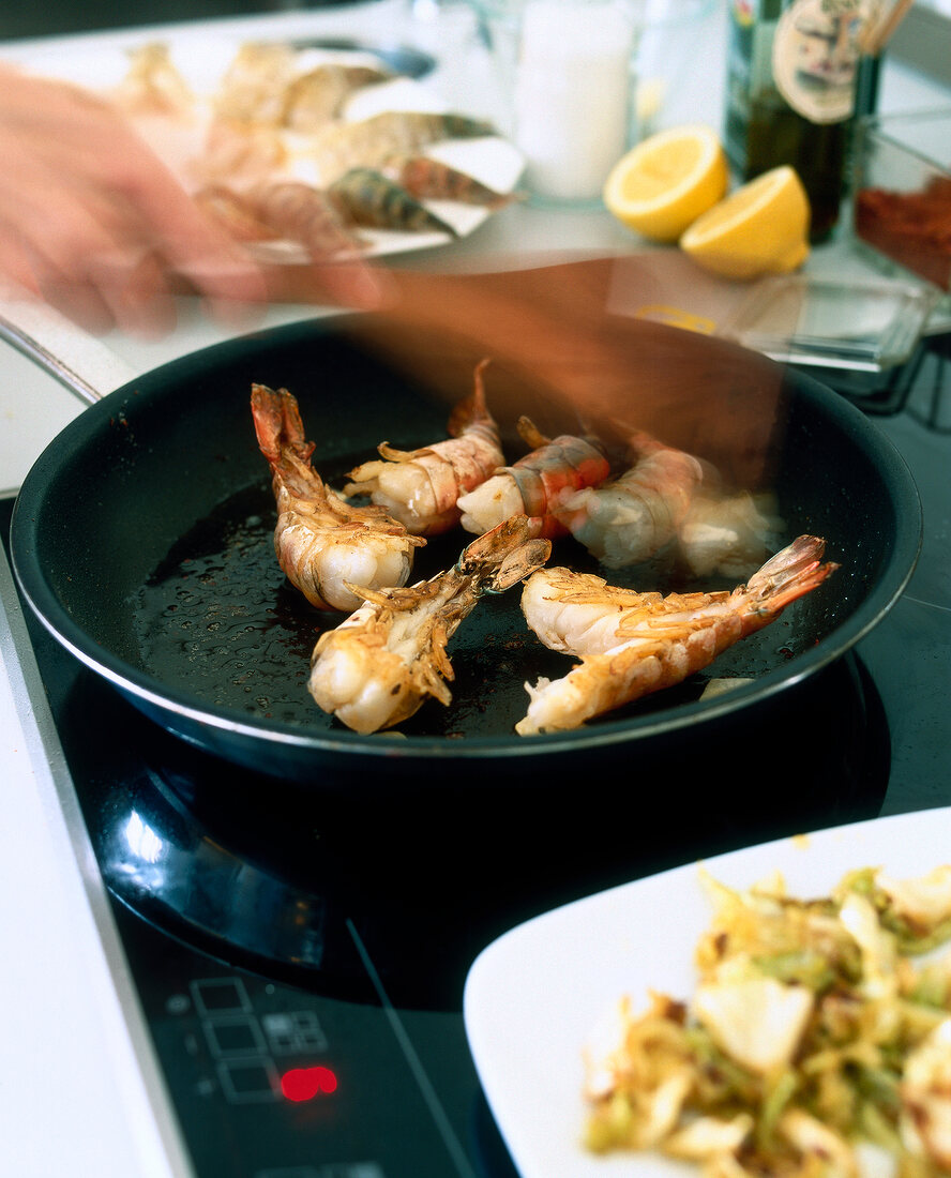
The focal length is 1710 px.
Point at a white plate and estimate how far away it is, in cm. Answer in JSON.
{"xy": [301, 167], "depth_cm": 85.7}
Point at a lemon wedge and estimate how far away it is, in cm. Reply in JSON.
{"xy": [753, 228], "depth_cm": 75.3}
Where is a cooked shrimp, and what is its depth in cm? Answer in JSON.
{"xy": [647, 633], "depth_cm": 54.2}
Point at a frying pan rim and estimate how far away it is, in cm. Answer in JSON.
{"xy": [506, 741], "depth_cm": 47.9}
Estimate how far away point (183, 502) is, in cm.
62.9
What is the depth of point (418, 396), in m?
0.677
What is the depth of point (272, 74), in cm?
89.4
